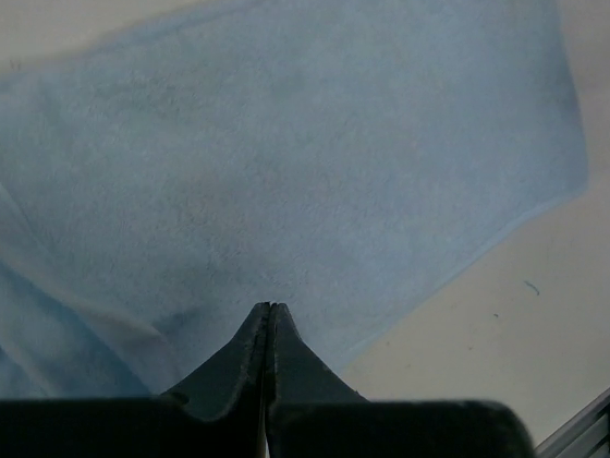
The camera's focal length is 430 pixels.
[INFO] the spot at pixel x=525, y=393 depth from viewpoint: 12.6 inches
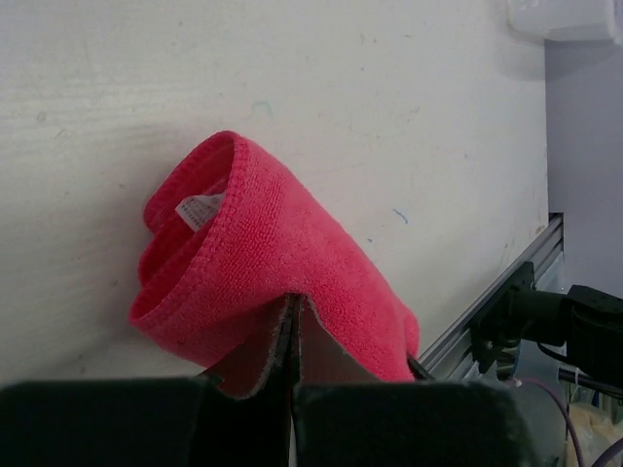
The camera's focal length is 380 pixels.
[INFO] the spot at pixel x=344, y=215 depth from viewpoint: 10.1 inches
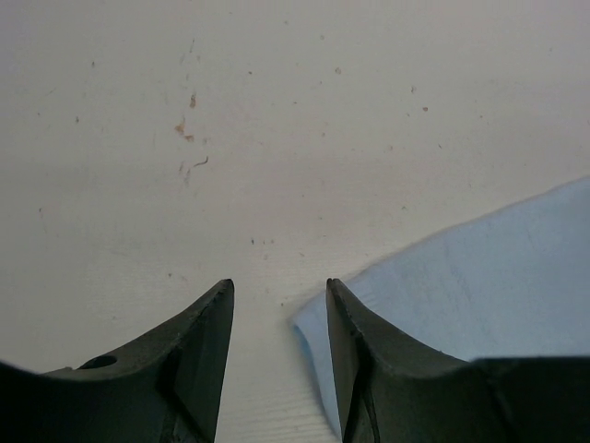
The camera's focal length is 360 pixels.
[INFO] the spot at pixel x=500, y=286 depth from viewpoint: 14.5 inches
